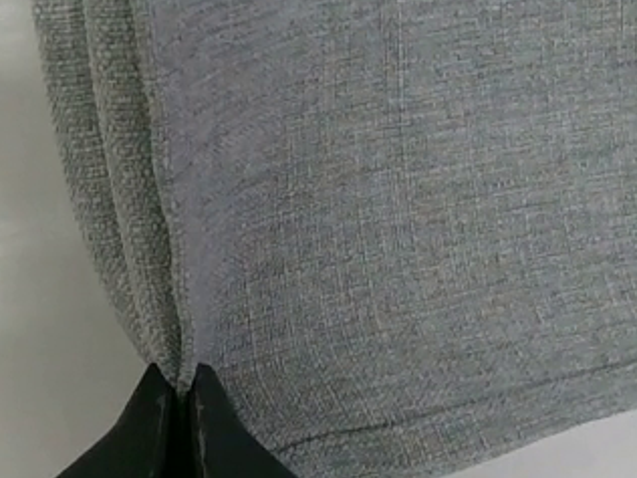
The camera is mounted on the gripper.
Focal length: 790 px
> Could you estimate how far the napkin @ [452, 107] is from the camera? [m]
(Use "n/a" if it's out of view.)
0.169
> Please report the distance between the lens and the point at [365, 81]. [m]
0.162
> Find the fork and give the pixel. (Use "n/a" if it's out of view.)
n/a
